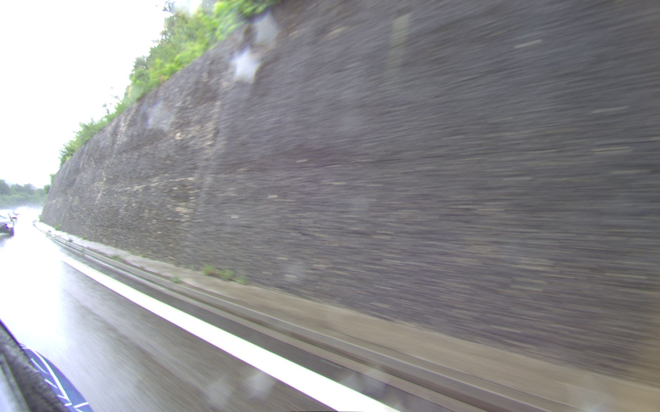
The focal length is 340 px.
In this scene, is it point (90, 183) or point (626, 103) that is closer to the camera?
point (626, 103)

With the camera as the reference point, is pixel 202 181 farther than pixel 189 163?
No

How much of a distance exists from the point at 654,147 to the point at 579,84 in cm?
87

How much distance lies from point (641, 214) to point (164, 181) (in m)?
10.4

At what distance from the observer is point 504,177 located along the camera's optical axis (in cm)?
358

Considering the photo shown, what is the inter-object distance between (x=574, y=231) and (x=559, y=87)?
4.55 ft

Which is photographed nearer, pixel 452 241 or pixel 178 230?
pixel 452 241

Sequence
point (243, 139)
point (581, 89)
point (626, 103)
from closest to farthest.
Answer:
point (626, 103) < point (581, 89) < point (243, 139)

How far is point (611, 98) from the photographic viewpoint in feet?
10.2

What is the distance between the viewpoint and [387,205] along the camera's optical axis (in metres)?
4.48

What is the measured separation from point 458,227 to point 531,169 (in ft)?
2.98

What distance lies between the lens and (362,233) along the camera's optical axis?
463 centimetres

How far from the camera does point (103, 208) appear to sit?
14.7 m

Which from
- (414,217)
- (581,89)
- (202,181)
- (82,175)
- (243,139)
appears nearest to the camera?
(581,89)

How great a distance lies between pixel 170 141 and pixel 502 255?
400 inches

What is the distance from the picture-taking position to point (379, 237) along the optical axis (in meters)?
4.42

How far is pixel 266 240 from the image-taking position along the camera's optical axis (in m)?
5.91

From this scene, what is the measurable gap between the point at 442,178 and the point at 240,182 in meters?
4.32

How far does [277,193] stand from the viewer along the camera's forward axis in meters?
6.07

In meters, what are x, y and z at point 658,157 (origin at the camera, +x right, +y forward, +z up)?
(2.71, 2.78, 0.37)

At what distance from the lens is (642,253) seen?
271 cm

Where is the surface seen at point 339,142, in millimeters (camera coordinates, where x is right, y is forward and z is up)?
(232, 5392, 958)

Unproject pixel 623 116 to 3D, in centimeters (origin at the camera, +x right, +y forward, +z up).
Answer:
(263, 303, 75)
